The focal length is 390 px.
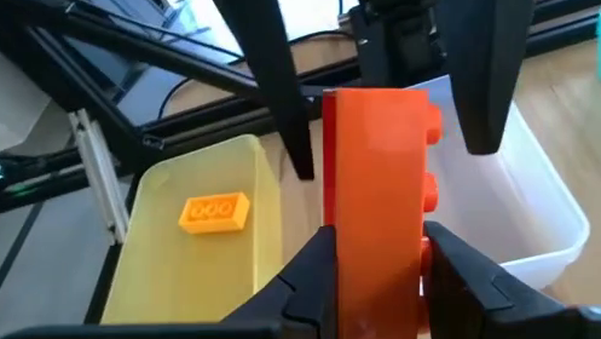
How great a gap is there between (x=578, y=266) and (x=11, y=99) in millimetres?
3300

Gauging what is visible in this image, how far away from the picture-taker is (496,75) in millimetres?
79

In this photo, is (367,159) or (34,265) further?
(34,265)

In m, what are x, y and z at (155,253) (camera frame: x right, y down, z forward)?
(-0.134, 0.078, 0.376)

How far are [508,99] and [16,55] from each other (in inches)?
18.19

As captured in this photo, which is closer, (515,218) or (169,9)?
(515,218)

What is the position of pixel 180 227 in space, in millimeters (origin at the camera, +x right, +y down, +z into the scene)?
(-120, 58, 409)

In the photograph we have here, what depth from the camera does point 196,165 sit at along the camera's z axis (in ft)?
1.346

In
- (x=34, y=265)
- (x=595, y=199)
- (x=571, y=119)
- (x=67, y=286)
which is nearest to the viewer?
(x=595, y=199)

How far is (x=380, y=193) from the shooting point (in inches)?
3.51

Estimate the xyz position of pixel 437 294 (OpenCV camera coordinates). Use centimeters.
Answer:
(2.9, 2.7, 8.0)

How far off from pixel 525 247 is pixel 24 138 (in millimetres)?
3218

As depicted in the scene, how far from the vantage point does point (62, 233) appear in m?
1.913

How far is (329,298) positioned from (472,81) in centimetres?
5.7

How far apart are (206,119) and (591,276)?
0.450 meters

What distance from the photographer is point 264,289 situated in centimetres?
7.0

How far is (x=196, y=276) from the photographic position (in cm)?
38.0

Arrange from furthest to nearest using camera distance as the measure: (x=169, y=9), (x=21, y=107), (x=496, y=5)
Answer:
(x=169, y=9) → (x=21, y=107) → (x=496, y=5)

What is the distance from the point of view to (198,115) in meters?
0.530

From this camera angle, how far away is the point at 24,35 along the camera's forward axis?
38.9 centimetres

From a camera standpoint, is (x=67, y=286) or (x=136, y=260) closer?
(x=136, y=260)

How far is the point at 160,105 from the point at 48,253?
1.607m

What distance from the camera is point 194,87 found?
62.0 centimetres
